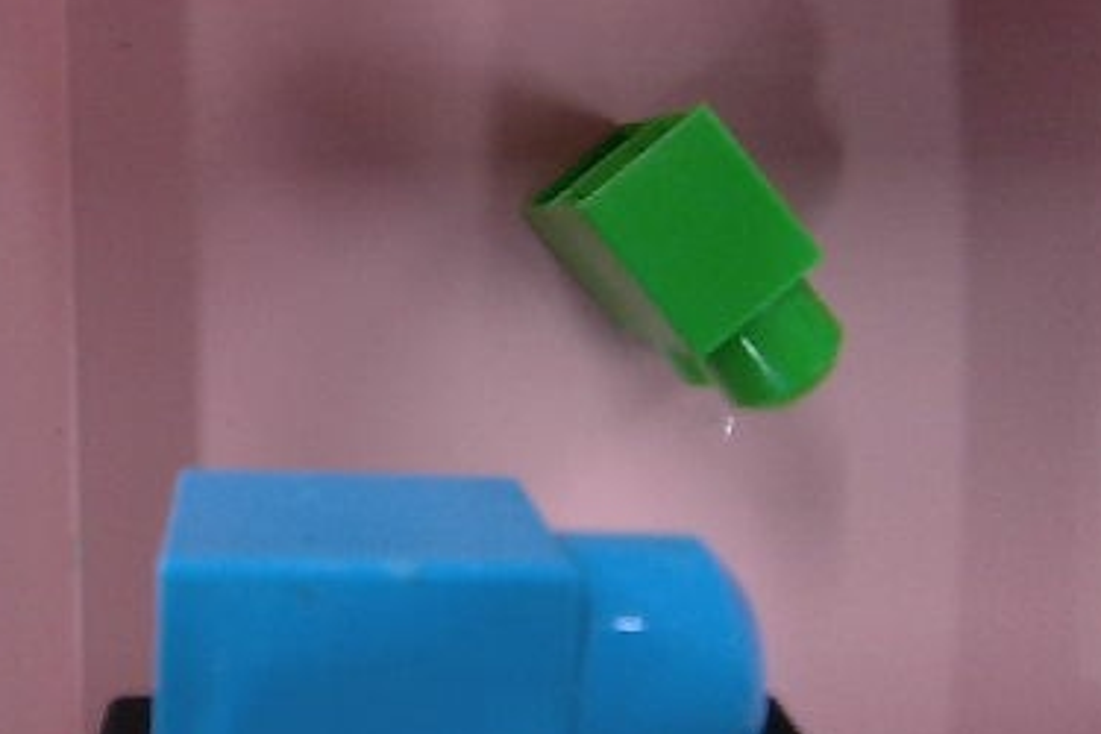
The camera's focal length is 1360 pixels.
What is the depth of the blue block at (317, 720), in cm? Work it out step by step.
True span: about 3.7 cm
Edges: (155, 715), (572, 728)
Span in pixels = sqrt((572 - 155)^2 + (728 - 715)^2) = 417 px
Depth = focal length * true span / span in pixels = 1360 * 3.7 / 417 = 12.1 cm
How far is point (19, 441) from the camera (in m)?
0.272
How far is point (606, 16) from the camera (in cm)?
31.9
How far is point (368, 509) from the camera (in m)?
0.135
